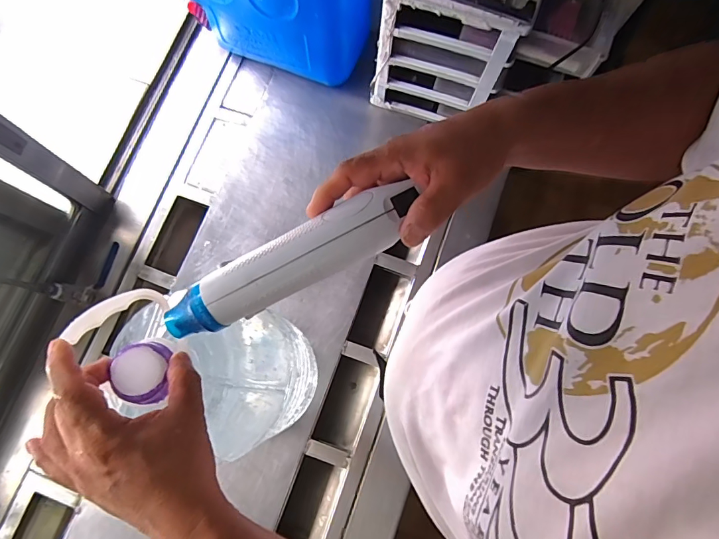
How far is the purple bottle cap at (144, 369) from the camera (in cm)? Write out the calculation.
Endpoints: (141, 341), (141, 406)
True size ≈ 5.0 cm
Size in the image = 406 − 341 = 65 px
Focal length ≈ 420 px
Distance = focal length × true size ÷ size in the image = 420 × 5.0 ÷ 65 = 32.3 cm
